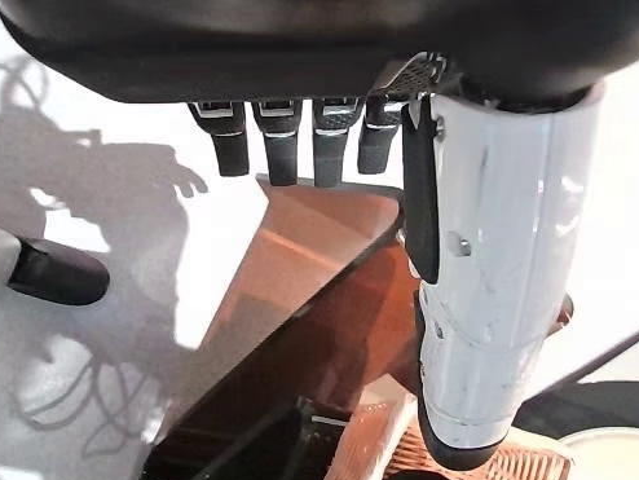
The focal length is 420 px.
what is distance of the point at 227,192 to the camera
About 57.9 centimetres.

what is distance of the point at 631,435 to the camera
About 42.7 centimetres.

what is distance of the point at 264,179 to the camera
About 60.8 centimetres.

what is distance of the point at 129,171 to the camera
About 51.1 centimetres.

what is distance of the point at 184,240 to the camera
About 54.9 centimetres.

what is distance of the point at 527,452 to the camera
About 38.0 centimetres.

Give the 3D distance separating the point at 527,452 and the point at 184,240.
Roughly 43.5 centimetres in a straight line.

